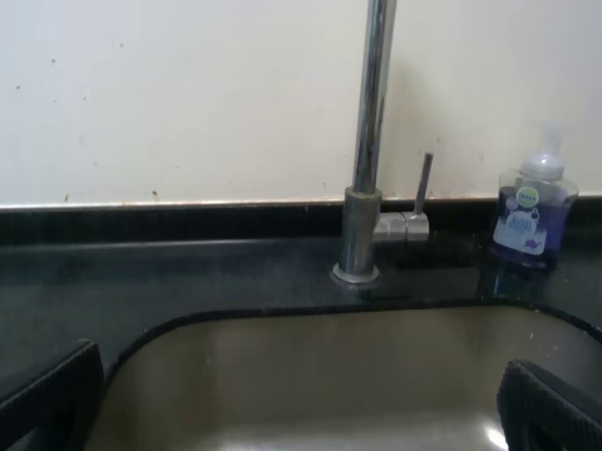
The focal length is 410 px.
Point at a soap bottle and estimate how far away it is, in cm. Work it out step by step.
Pixel: (537, 198)
Opposite edges: (514, 262), (557, 127)
Apparent size = √((557 - 514)² + (262 - 127)²) = 142 px
True size ≈ 15.8 cm
Depth = focal length · true size / apparent size = 410 · 15.8 / 142 = 45.6 cm
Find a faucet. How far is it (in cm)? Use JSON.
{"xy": [368, 226], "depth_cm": 40.9}
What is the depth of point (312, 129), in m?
0.466
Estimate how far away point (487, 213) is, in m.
0.529
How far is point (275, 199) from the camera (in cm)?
49.8
